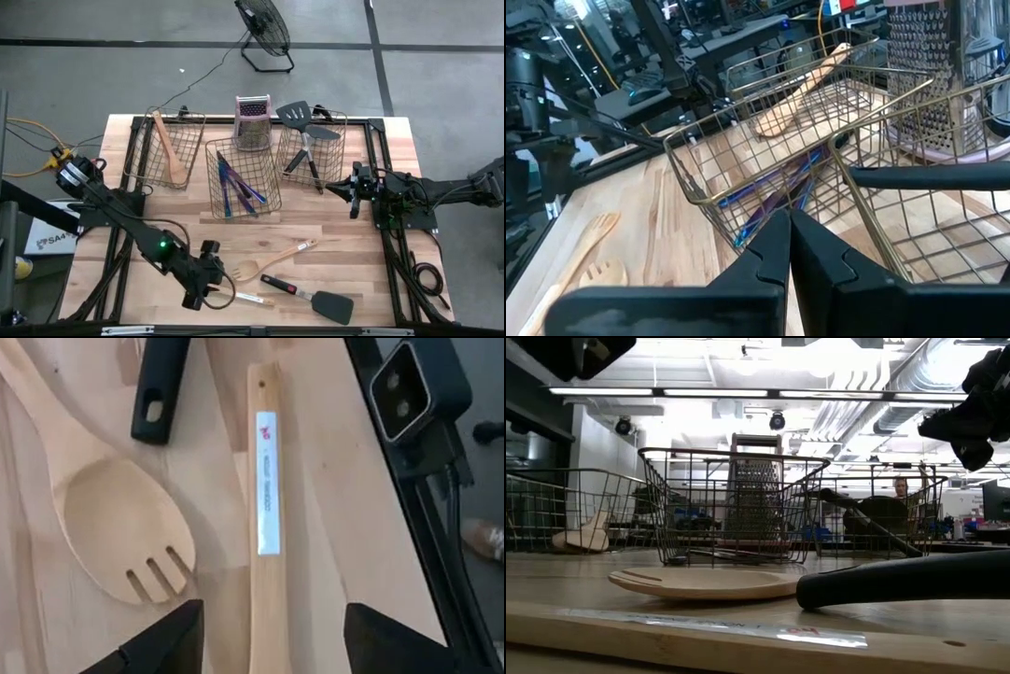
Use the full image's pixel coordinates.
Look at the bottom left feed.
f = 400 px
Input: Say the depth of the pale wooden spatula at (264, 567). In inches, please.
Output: In this image, the depth of the pale wooden spatula at (264, 567) is roughly 8.9 inches.
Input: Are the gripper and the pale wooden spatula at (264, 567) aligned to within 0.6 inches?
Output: No
